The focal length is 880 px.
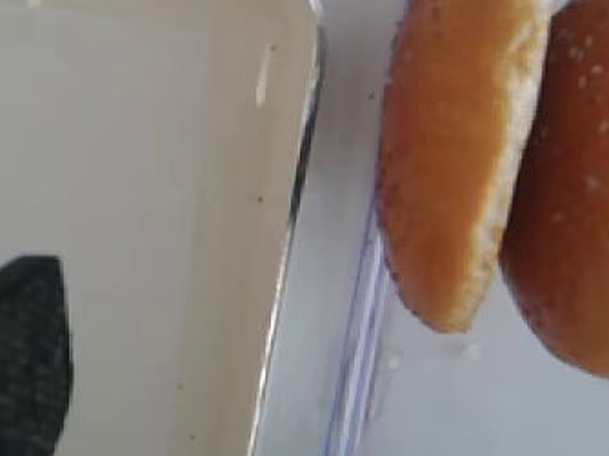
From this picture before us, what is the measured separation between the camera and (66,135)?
256 millimetres

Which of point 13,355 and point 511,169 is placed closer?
point 13,355

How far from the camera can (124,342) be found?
26.8cm

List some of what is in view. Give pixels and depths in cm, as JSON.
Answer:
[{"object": "tray", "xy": [39, 88], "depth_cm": 25.4}]

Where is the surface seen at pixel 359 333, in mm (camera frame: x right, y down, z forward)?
(16, 31, 264)

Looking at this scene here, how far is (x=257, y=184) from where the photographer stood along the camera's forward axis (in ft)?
0.84

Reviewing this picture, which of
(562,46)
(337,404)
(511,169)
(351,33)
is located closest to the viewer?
(511,169)

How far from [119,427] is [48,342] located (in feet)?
0.53

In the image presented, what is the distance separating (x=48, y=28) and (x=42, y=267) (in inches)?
6.01

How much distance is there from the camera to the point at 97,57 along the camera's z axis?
0.825 feet

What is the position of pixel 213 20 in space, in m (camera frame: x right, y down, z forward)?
(-0.026, -0.059, 0.248)

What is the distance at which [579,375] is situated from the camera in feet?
0.86

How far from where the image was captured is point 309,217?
0.26 m

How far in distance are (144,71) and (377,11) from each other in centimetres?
6.8

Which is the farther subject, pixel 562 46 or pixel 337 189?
pixel 337 189

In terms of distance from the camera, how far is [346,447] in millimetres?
271

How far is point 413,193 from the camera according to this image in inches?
6.59

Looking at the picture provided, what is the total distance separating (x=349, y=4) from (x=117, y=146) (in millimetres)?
78
